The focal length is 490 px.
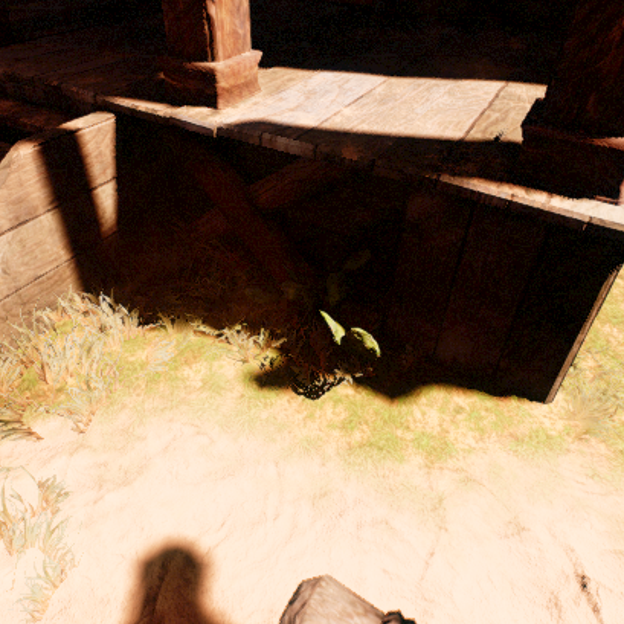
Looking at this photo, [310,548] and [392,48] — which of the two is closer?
[310,548]

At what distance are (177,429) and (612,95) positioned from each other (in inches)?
78.0

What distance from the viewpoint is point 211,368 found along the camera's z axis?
7.57ft

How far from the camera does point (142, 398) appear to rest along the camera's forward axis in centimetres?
218

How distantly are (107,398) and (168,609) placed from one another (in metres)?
0.90

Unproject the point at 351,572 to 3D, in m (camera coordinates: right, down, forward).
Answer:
(0.13, 0.85, 1.72)

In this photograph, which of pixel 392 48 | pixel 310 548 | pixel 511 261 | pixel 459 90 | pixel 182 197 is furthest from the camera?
pixel 392 48

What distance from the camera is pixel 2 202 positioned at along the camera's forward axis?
1.98m

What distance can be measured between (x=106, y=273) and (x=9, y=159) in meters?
0.82

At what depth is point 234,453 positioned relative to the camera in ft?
6.61

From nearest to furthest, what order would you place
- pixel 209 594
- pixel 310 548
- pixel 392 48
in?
pixel 209 594, pixel 310 548, pixel 392 48

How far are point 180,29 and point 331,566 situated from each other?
2237 mm

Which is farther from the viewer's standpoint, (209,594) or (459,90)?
(459,90)

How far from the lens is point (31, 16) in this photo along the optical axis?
3704mm

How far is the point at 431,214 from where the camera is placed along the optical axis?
1956mm

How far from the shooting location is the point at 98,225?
2.49 meters

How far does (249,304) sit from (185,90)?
3.56 feet

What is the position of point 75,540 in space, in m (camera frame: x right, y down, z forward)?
(-0.81, 0.77, 1.73)

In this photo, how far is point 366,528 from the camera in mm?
1838

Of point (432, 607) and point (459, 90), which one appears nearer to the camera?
point (432, 607)

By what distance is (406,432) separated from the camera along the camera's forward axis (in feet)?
6.94

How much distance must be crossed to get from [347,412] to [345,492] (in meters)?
0.34

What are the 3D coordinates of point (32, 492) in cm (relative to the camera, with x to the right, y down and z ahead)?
(-104, 66, 185)
